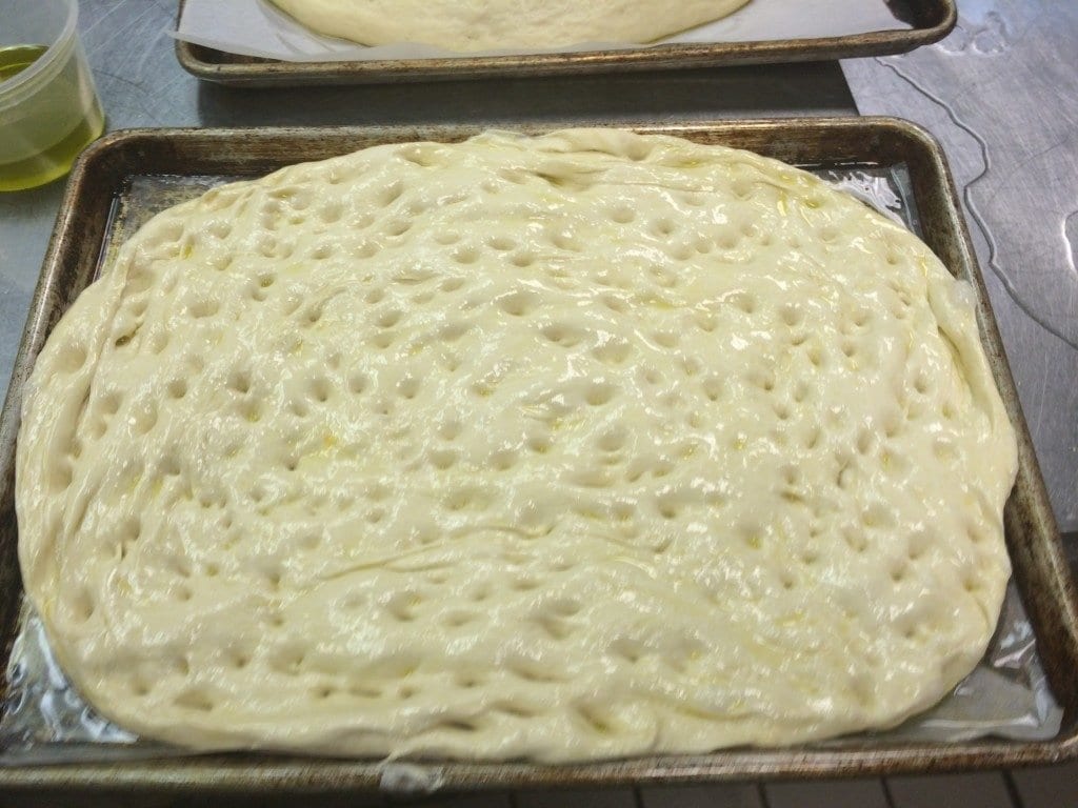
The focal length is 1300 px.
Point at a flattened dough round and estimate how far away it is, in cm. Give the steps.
Location: (515, 462)
Opposite edges: (17, 469), (1014, 447)
Size in pixels = sqrt((1014 - 17)**2 + (469 - 447)**2) = 997 px
True size ~ 43.0 cm
Distance from the camera = focal length * true size / size in pixels = 1300 * 43.0 / 997 = 56.1 cm
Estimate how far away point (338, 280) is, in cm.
60.6
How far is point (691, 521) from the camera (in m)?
0.55
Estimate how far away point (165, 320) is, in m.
0.60
